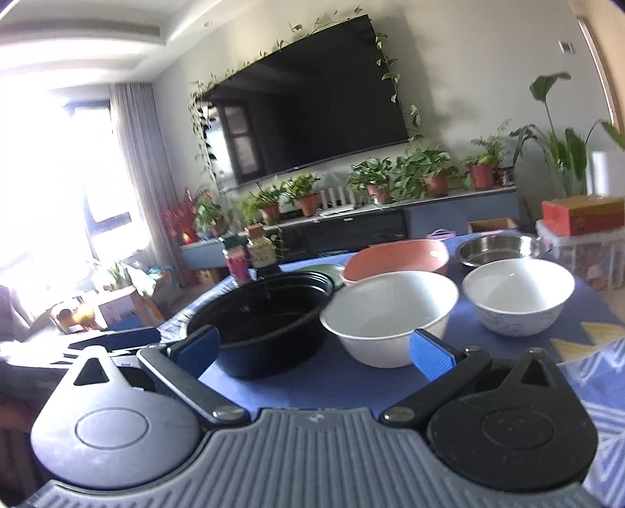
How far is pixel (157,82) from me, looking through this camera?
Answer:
2.08 meters
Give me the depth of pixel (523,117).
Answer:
1.13 meters
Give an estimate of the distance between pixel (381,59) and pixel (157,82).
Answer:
2.10 meters
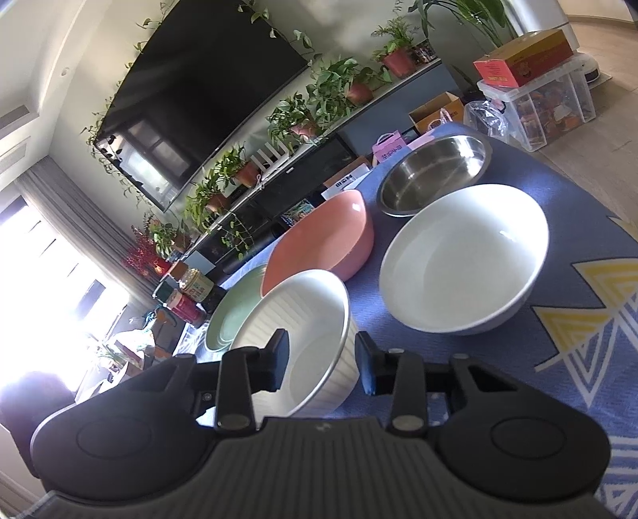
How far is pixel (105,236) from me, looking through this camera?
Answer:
2.01 meters
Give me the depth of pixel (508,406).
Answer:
0.05 meters
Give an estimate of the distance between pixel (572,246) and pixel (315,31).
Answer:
1.54 meters
